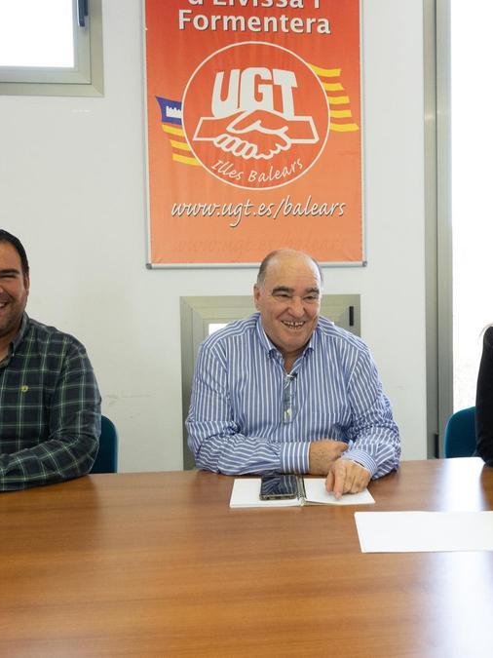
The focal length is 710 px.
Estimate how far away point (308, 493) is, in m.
1.65
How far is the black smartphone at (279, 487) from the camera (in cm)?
170.8
